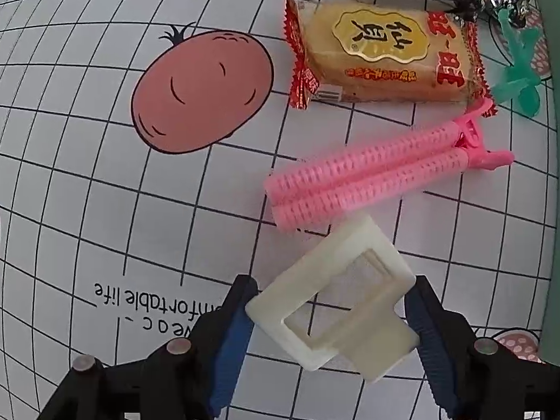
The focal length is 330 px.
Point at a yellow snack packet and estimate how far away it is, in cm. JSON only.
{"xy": [384, 56], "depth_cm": 14.4}
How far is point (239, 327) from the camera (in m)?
0.088
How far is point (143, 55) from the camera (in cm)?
14.8
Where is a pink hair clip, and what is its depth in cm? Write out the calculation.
Location: (374, 171)
Endpoints: (379, 142), (396, 196)
Size in the image = sqrt((396 - 379)^2 + (196 - 142)^2) = 57 px
Physical size ≈ 2.4 cm
Depth = focal length * physical size / size in the image = 330 * 2.4 / 57 = 13.9 cm
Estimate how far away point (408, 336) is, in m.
0.097
